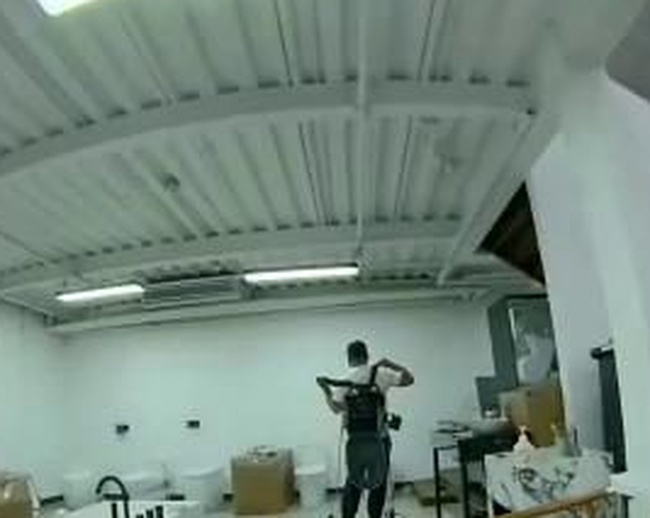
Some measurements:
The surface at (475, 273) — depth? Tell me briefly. 4.37 m.
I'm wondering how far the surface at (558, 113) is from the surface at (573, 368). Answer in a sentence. The distance is about 1.43 m.
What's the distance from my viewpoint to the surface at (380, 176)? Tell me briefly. Approximately 2.97 m.
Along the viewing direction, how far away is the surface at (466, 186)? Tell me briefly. About 3.04 m.
